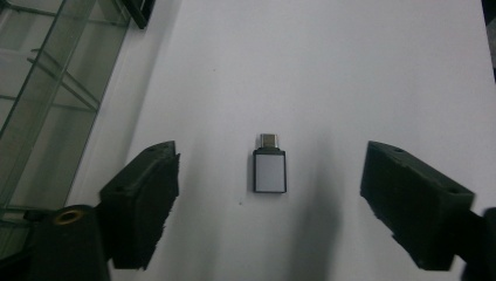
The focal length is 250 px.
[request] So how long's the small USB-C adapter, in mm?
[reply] 26 mm
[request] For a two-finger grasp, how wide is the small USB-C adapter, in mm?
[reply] 13 mm
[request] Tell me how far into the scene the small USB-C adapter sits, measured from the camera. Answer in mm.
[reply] 112 mm
